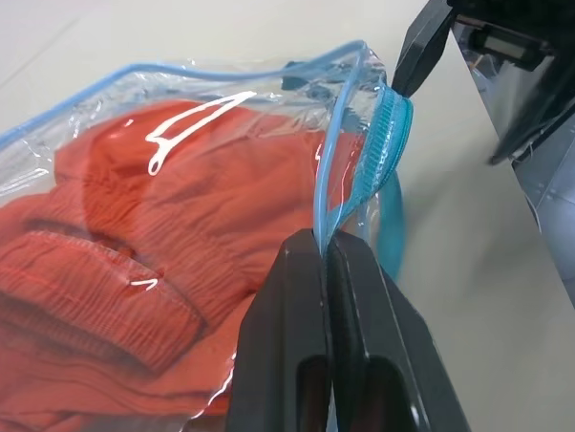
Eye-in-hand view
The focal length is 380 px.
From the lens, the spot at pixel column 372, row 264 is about 7.4 cm away.
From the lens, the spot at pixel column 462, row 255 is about 20.7 cm away.
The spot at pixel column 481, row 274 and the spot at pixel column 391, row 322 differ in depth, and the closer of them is the spot at pixel column 391, row 322.
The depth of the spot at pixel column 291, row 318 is 6.1 cm.
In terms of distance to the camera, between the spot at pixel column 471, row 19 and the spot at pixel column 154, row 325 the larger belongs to the spot at pixel column 471, row 19.
